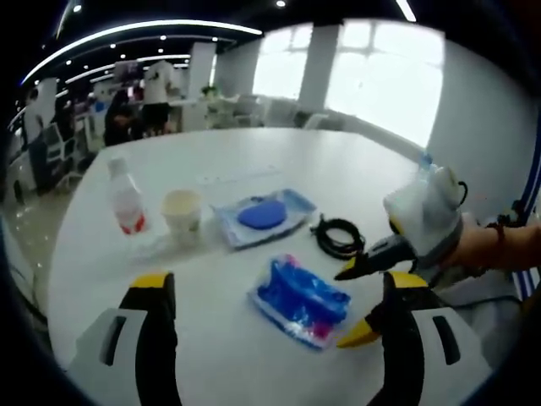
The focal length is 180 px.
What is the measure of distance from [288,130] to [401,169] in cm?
84.2

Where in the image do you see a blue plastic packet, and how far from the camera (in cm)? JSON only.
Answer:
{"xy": [300, 300], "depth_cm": 20.7}

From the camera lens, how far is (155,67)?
1.444m

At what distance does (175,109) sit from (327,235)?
3140mm

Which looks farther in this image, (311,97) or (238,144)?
(311,97)

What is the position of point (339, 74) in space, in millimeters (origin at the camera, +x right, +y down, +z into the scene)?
(964, -1935, 2177)

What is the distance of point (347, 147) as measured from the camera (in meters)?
1.124

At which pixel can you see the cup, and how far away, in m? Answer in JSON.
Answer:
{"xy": [183, 213], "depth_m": 0.236}

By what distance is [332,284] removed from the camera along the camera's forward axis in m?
0.265

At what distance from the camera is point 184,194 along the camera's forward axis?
279 millimetres

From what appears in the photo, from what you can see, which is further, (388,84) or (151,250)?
(388,84)

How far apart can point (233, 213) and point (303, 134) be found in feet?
3.241

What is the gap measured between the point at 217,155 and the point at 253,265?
1.594ft

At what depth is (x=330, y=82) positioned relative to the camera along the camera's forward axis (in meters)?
2.352

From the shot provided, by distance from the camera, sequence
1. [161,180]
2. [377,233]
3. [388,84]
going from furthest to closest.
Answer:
[388,84]
[161,180]
[377,233]

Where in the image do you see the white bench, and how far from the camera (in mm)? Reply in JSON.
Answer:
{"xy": [338, 169], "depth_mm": 714}

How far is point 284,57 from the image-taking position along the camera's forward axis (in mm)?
2927

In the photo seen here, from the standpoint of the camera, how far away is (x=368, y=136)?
2.174 m

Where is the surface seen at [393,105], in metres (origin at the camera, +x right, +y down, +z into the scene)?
(1.498, -1.203, 1.725)

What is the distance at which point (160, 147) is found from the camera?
25.00 inches
